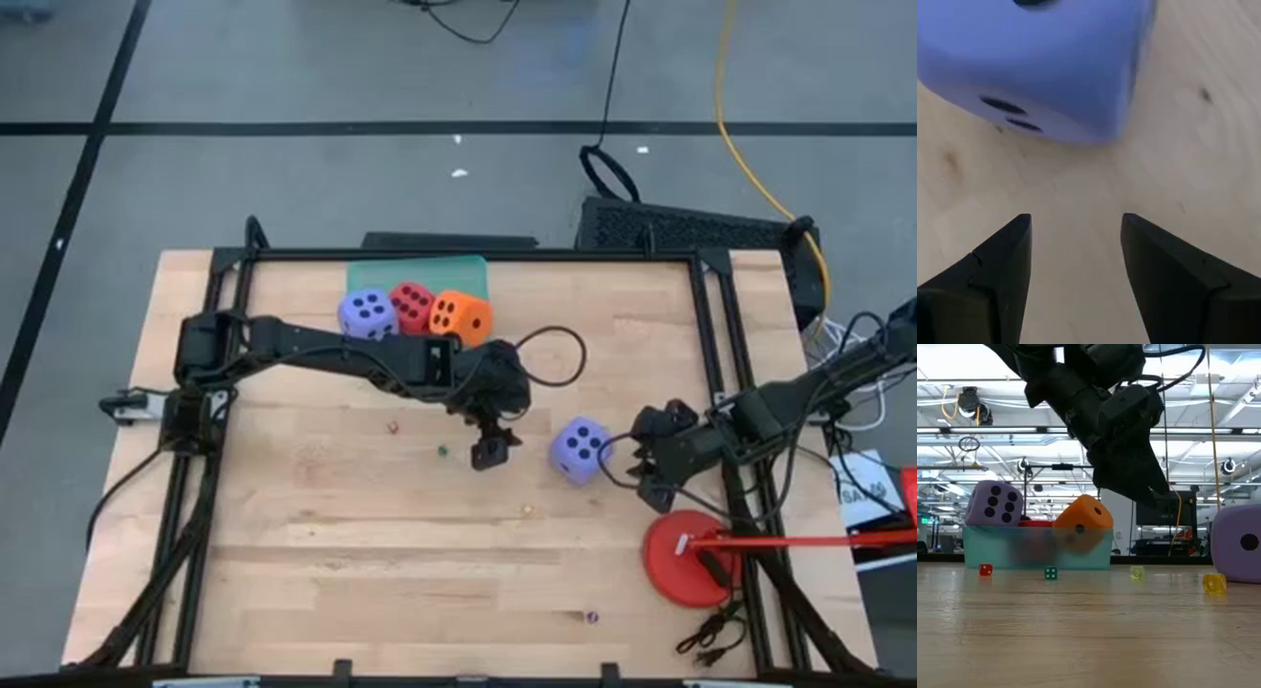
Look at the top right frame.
Tell me the horizontal and vertical moves to align the end effector with the lone die near <1024, 62>. A rough figure will do.
Roughly 2 centimetres to the left and 5 centimetres up.
